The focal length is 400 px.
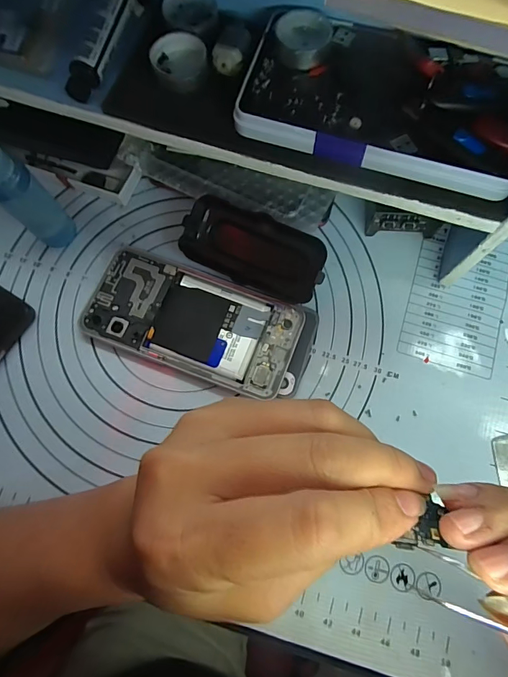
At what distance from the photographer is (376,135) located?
0.741 ft

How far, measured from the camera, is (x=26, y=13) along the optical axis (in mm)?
274

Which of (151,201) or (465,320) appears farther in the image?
(151,201)

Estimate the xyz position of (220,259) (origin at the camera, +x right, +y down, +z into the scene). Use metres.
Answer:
(-0.025, -0.062, 0.318)

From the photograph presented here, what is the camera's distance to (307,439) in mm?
134

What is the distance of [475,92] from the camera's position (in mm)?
214

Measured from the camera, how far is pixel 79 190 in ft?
1.139

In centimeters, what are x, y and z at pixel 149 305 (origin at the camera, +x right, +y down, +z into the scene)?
(-7.9, -2.5, 31.3)

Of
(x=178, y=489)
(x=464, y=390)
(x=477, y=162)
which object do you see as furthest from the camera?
(x=464, y=390)

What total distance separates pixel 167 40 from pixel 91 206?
0.144 m

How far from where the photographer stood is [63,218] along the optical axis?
0.331m

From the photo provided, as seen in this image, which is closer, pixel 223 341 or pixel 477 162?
pixel 477 162

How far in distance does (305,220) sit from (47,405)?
239mm

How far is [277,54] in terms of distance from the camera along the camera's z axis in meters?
0.245

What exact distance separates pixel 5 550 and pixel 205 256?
0.219m

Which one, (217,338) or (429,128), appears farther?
(217,338)

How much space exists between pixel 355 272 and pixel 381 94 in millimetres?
129

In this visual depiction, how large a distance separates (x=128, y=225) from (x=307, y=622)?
0.322 m

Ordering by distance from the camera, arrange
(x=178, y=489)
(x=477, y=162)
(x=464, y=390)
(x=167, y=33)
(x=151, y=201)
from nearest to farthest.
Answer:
(x=178, y=489) < (x=477, y=162) < (x=167, y=33) < (x=464, y=390) < (x=151, y=201)

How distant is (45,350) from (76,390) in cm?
4.0

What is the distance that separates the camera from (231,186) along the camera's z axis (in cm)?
32.2

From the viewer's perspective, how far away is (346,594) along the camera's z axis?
0.888 ft

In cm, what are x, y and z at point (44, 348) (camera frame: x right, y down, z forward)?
(-15.8, 0.7, 31.6)
